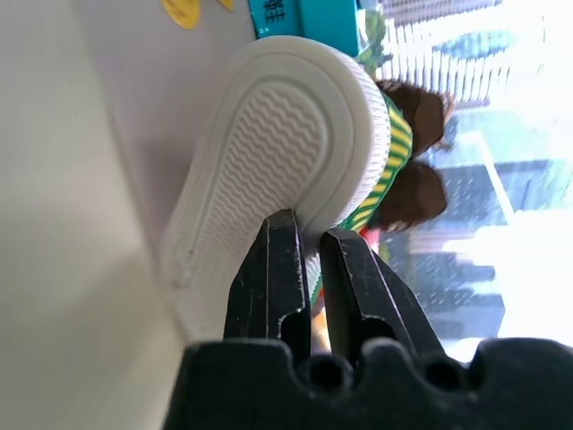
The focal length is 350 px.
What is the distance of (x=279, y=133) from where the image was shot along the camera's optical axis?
9.6 cm

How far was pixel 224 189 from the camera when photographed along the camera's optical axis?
0.381 feet

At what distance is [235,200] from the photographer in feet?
0.377

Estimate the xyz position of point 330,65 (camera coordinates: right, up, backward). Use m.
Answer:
(0.012, 0.037, -0.088)

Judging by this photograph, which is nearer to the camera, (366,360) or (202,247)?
(366,360)

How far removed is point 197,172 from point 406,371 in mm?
92

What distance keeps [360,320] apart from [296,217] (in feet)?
0.138

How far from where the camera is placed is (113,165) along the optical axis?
0.147 meters

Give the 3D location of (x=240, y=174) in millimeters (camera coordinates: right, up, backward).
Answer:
(-13, 12, -109)

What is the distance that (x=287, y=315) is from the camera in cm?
6.2

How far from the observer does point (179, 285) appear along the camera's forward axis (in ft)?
0.487

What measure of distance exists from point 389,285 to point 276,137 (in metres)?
0.049

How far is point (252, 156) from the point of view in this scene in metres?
0.104

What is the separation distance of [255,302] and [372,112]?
0.053 metres

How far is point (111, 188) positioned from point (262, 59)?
87 mm

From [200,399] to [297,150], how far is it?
65 millimetres

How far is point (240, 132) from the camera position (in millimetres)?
104

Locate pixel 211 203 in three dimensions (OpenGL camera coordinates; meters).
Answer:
(-0.024, 0.004, -0.122)

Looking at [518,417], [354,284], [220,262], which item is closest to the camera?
[518,417]

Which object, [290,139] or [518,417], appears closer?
[518,417]

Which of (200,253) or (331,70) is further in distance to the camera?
(200,253)

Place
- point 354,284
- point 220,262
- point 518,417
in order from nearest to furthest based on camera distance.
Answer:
point 518,417
point 354,284
point 220,262

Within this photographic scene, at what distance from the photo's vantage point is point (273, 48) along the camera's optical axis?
94 mm
